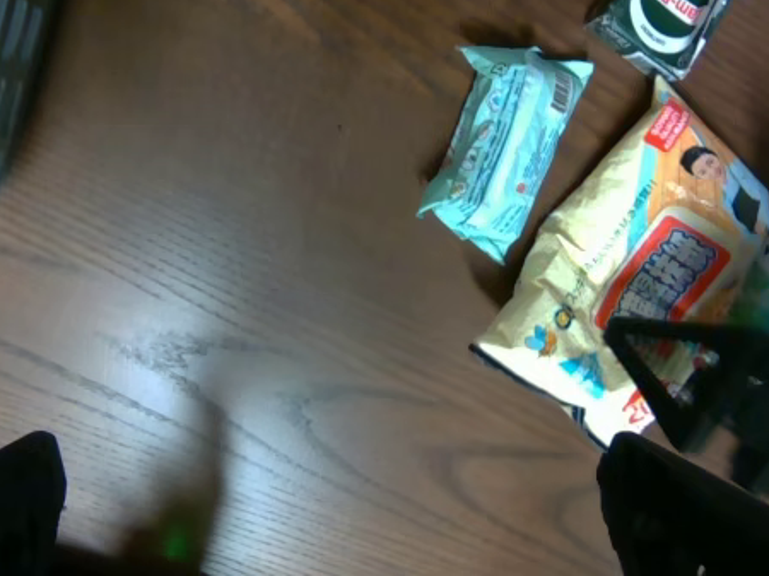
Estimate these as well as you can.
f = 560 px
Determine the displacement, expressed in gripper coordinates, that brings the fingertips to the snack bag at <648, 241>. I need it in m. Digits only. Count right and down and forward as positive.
+0.192, +0.058, +0.233
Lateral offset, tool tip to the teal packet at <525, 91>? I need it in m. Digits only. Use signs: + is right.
+0.108
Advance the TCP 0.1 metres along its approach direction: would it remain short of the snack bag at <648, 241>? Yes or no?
yes
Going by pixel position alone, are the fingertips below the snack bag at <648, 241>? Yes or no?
yes
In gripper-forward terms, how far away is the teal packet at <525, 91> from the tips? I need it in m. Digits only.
0.242
